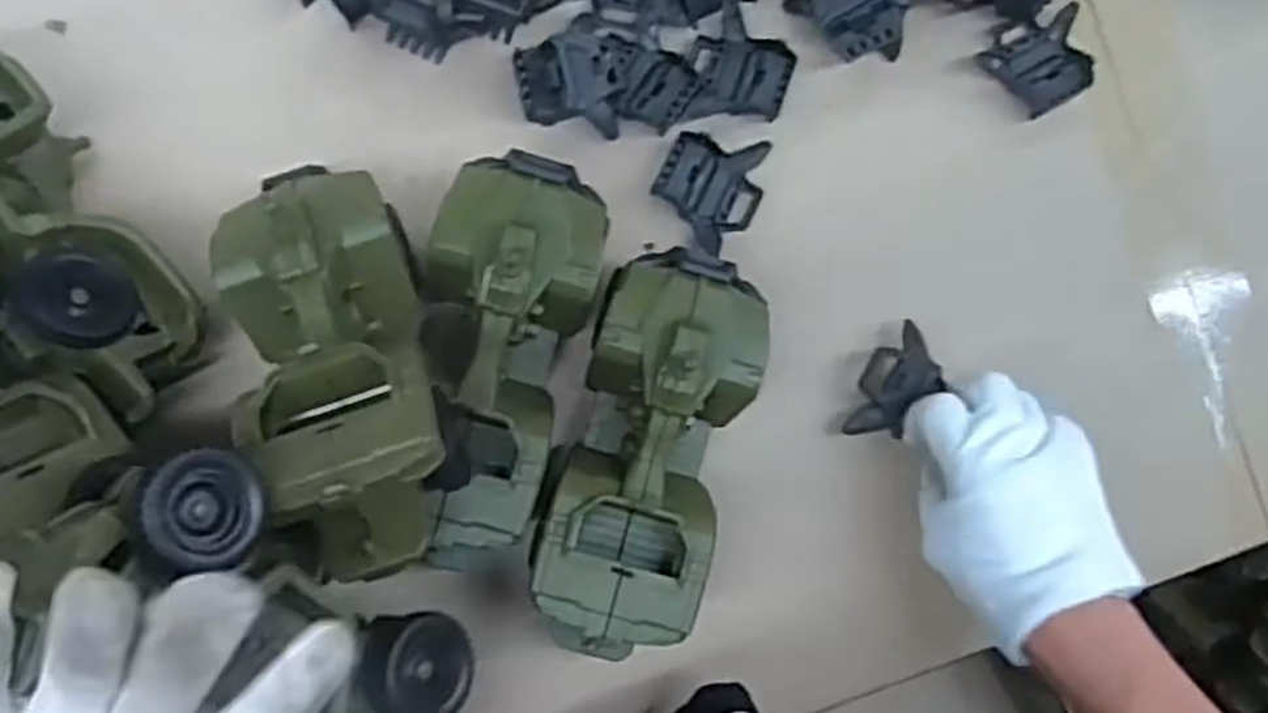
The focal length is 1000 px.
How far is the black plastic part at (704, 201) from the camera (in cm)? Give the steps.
Edges: (767, 141), (708, 254)
Actual span ≈ 6.9 cm
Apparent span = √((767 − 708)² + (254 − 141)²) = 127 px
Distance from the camera = focal length × actual span / apparent span = 1000 × 6.9 / 127 = 54.3 cm
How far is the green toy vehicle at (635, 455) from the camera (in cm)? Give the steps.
Edges: (704, 252), (596, 657)
Actual span ≈ 20.4 cm
Apparent span = √((704 − 596)² + (657 − 252)²) = 419 px
Distance from the camera = focal length × actual span / apparent span = 1000 × 20.4 / 419 = 48.7 cm
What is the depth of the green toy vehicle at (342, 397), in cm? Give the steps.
Edges: (298, 168), (360, 580)
Actual span ≈ 18.1 cm
Apparent span = √((360 − 298)² + (580 − 168)²) = 417 px
Distance from the camera = focal length × actual span / apparent span = 1000 × 18.1 / 417 = 43.4 cm
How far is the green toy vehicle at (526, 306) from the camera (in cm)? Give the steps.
Edges: (542, 157), (431, 564)
Actual span ≈ 20.4 cm
Apparent span = √((542 − 431)² + (564 − 157)²) = 422 px
Distance from the camera = focal length × actual span / apparent span = 1000 × 20.4 / 422 = 48.3 cm
